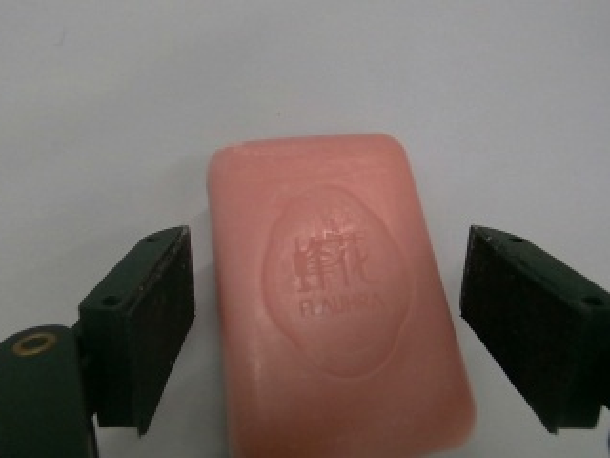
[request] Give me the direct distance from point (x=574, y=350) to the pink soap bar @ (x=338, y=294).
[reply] Straight line: 43mm.
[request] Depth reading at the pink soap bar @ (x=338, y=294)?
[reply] Roughly 90mm from the viewpoint.
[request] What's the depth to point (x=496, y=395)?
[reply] Maybe 115mm.
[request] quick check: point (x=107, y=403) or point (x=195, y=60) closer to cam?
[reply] Point (x=107, y=403) is the nearer one.
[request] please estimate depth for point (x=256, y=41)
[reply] Maybe 150mm.
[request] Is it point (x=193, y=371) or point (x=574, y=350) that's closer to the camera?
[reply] That would be point (x=574, y=350).
